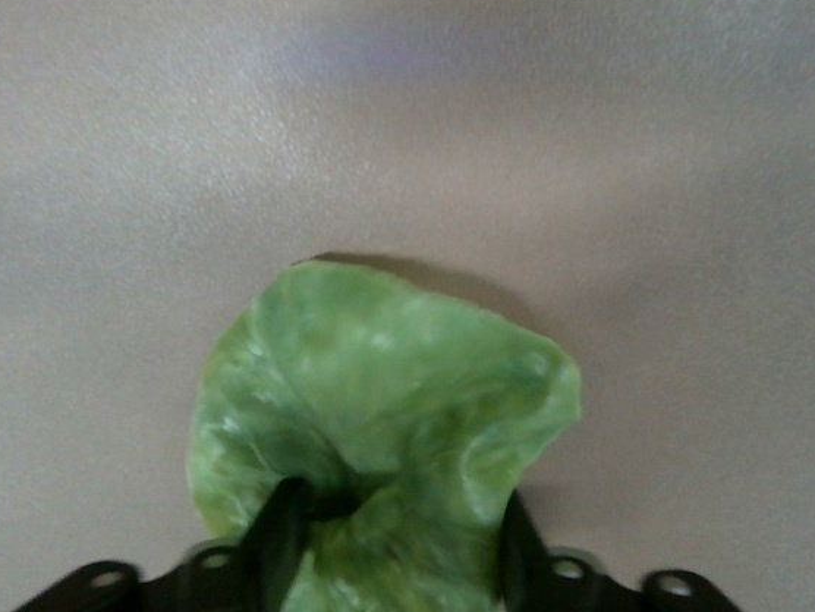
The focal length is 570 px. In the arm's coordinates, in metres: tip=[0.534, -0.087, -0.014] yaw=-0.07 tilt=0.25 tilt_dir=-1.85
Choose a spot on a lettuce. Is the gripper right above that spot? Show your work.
Lettuce: pixel (387, 410)
Spot straight below the gripper: (398, 528)
Gap right in the picture ≈ 0.002 m
Gap up in the picture ≈ 0.051 m
Picture right, in the arm's axes = (cos(yaw), sin(yaw)) = (cos(-0.07), sin(-0.07)) = (0.998, -0.070)
Picture up, in the arm's axes = (-sin(yaw), cos(yaw)) = (0.070, 0.998)
Move = gap right × picture right + gap up × picture up = 0.002 × (0.998, -0.070) + 0.051 × (0.070, 0.998) = (0.006, 0.051) m
New position = tip + move = (0.534, -0.087) + (0.006, 0.051) = (0.540, -0.036) m
Length of the move = √(0.006² + 0.051²) = 0.051 m
Lined up (within 0.02 m)? 0.051 ≥ 0.02, so no
